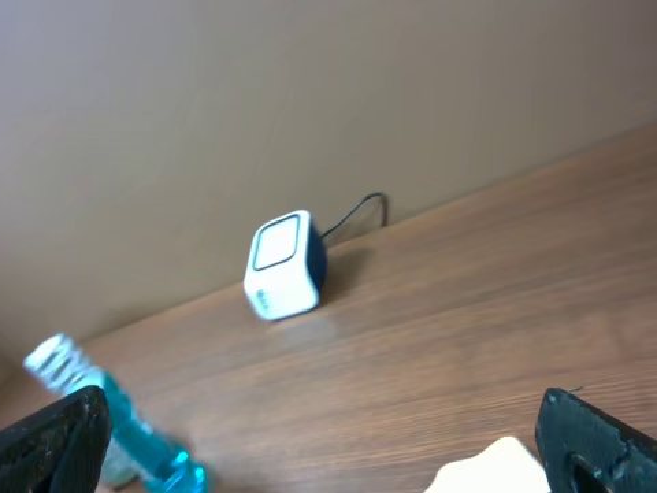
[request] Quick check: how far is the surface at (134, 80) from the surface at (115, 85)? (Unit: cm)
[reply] About 3.3 centimeters, straight-line.
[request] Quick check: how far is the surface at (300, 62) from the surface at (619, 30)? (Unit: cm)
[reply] About 36.2 centimeters, straight-line.
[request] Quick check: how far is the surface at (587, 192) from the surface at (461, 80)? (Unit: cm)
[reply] About 19.6 centimeters, straight-line.
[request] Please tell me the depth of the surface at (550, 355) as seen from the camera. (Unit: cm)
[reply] I'd estimate 31.8 centimeters.
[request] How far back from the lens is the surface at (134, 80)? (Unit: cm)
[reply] 60.9 centimeters or so.
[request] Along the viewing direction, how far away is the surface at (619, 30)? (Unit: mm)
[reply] 484 millimeters from the camera.
